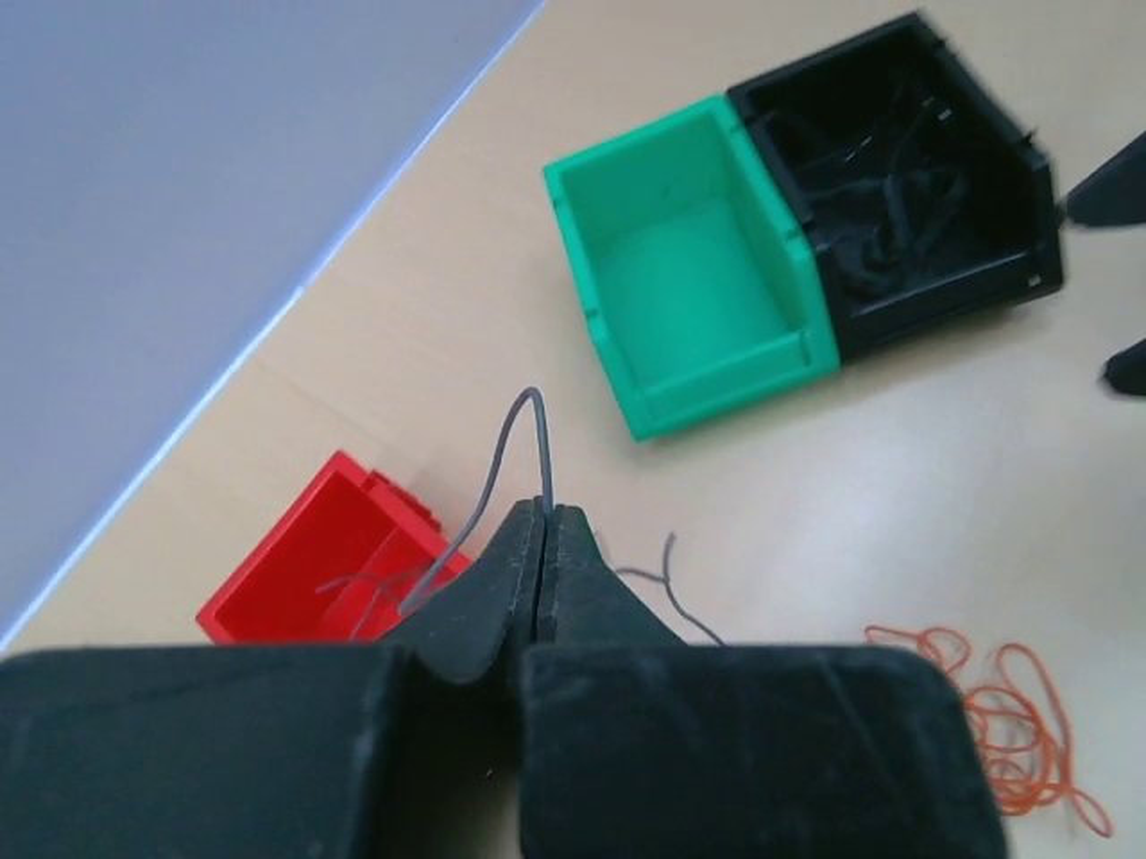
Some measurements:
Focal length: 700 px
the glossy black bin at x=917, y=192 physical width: 11.7 centimetres
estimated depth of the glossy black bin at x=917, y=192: 40.6 centimetres
